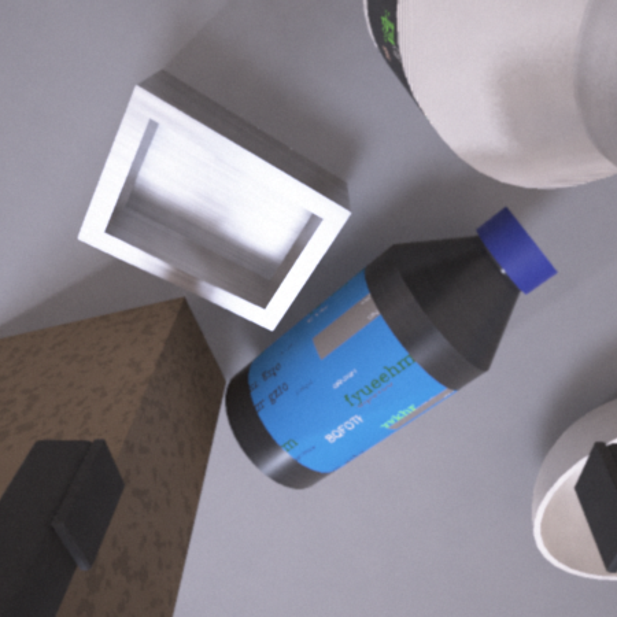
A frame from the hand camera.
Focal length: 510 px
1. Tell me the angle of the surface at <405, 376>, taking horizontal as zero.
9°
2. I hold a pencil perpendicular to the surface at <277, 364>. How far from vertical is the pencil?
74°
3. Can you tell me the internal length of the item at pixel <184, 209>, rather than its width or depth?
0.061m
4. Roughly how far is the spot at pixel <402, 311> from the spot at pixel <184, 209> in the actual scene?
0.092m
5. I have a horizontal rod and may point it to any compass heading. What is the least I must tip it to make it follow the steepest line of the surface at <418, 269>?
71°
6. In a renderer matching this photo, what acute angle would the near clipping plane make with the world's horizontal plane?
33°
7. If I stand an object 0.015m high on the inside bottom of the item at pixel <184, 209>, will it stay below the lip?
yes
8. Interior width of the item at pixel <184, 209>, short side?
0.043m
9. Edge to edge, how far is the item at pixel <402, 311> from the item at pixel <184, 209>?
0.007m
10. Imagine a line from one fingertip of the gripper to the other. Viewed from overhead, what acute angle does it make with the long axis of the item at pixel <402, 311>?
43°
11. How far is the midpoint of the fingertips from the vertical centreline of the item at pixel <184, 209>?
0.048m
